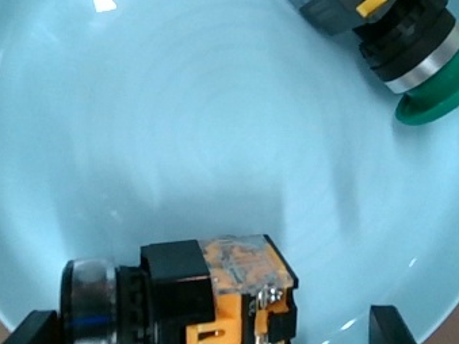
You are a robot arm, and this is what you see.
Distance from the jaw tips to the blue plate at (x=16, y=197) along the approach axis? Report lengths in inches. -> 0.4 in.
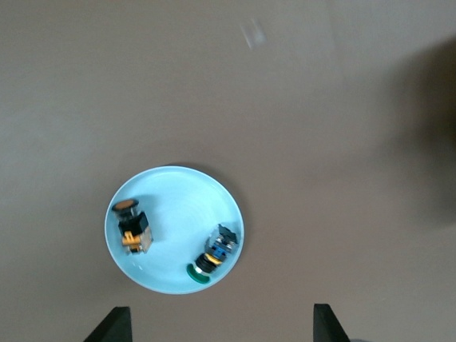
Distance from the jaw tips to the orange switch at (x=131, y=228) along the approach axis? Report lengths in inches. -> 9.0 in.
